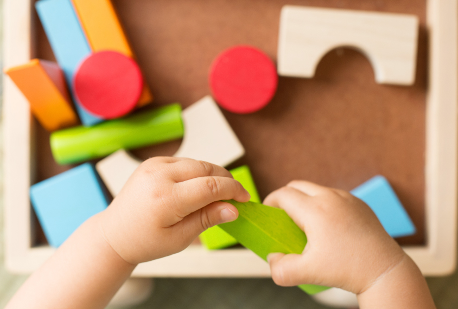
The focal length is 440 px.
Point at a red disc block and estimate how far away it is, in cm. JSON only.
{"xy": [243, 79], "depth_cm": 19.3}
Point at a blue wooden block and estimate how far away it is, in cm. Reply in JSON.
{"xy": [67, 202], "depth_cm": 19.6}
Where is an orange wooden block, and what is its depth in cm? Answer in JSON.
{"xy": [45, 93], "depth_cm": 18.3}
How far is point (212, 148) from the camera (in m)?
0.196
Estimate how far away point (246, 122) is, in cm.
20.2
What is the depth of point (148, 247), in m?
0.148
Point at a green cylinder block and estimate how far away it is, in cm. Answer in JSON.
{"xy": [118, 135], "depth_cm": 19.5}
